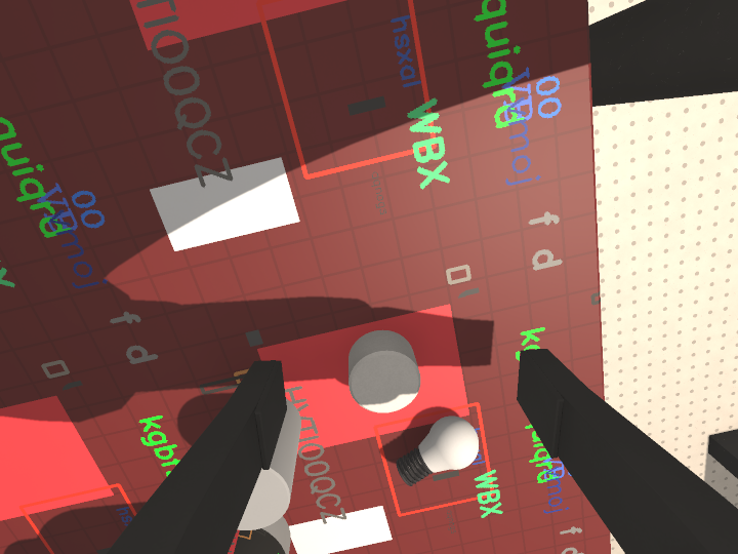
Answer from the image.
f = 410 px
**Question:** Teleop check: in the wrist view, should I jog up or down to line up with the bulb @ (441, 450), and how far? I need it in millimetres. Digits only. Use signs: + is down.
**Answer:** +40

**Question:** What's the fingertip-to-target distance if the target is point (23, 410)? I need it in millimetres. Digits only.
**Answer:** 178

**Question:** Please state the horizontal and vertical adjustment that aligns the gripper's axis with the cylinder @ (382, 371). I need it in millimetres. Digits only. Count right and down as positive.
**Answer:** -7, -2

**Question:** Sideways distance, fingertips to the bulb @ (441, 450)? I need it in millimetres. Digits only. Use signs: + is right.
**Answer:** +20

**Question:** What lateral offset separates point (316, 167) from the gripper's fingertips? I need it in millimetres. Digits only. Use signs: + is right.
**Answer:** -34

**Question:** After going 8 mm forward, am I still short of point (316, 167)? (Y/N)
**Answer:** Y

